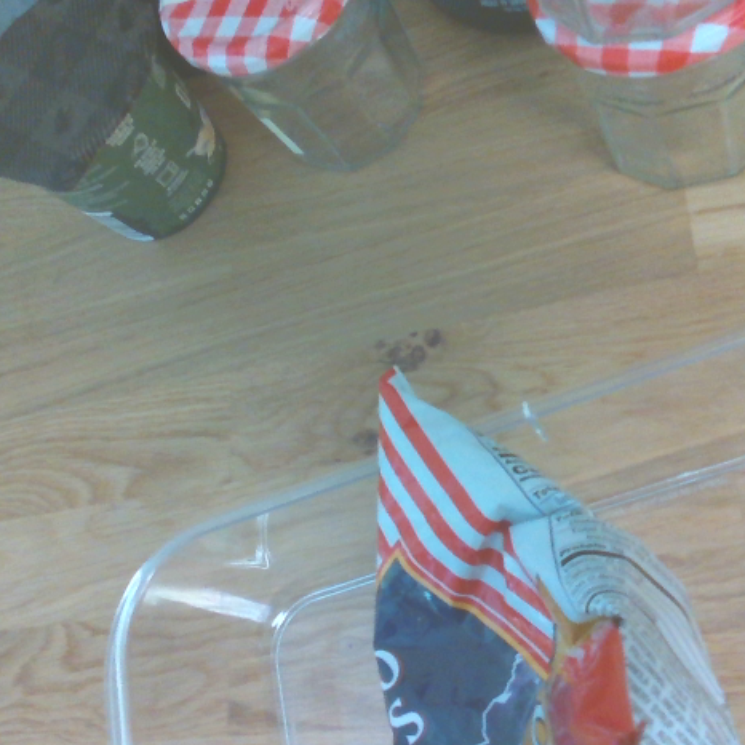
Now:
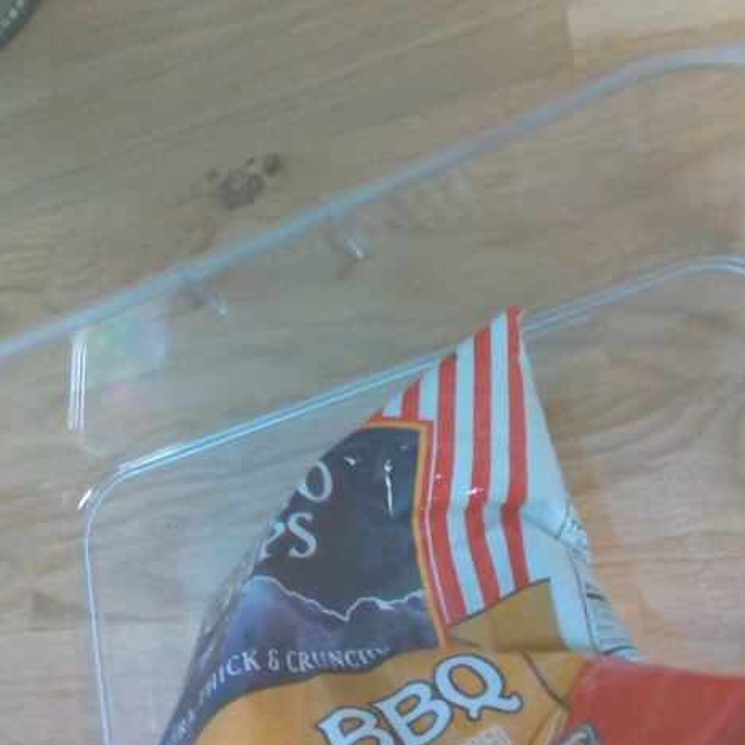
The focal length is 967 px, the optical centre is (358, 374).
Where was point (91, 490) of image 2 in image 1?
[280, 612]
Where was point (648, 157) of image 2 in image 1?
out of view
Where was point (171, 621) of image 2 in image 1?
[358, 732]
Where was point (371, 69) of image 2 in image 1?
[520, 262]
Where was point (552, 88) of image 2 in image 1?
[679, 286]
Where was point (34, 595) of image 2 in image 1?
[229, 703]
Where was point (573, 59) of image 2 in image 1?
[697, 264]
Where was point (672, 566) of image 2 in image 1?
out of view
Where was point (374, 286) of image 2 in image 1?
[530, 445]
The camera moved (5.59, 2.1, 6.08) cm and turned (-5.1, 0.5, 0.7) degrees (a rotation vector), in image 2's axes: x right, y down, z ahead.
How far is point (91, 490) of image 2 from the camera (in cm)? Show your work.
Match in image 1: (280, 612)
Lens distortion: small
Corrected for the turn = (280, 612) rotated by (5.1, -0.5, -0.7) degrees = (275, 524)
Shift in x = 275 - 91 = 184 px
Pixels from centre = 275 - 358 = -83 px
Depth = (focal length * move right - pixels from centre * move ahead) / shift = (967 * 5.59 - (-83) * 6.08) / 184 = (5405.53 - (-504.64)) / 184 = 5910.17 / 184 = 32.1 cm
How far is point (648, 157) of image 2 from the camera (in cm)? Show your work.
Match in image 1: out of view, so can't triangulate
Depth by eye ≈ 27.8 cm
